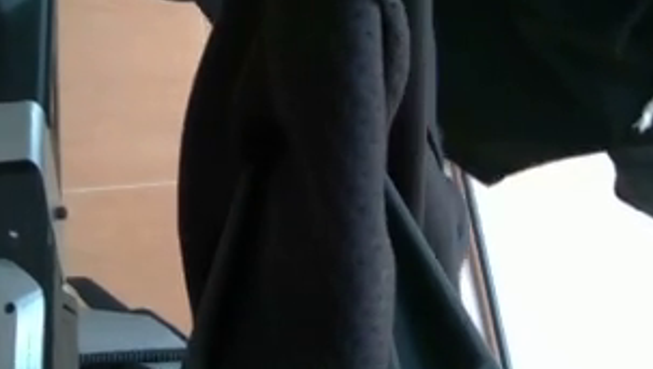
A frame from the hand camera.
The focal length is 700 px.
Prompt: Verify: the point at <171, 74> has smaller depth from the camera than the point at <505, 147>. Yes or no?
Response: No.

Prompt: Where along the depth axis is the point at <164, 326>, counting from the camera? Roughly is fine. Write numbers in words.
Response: One hundred five centimetres.

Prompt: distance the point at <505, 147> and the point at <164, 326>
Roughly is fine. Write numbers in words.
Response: Fifty-eight centimetres.

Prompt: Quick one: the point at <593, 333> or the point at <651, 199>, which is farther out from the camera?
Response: The point at <593, 333>.

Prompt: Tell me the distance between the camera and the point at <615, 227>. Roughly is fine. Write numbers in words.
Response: One hundred forty-three centimetres.

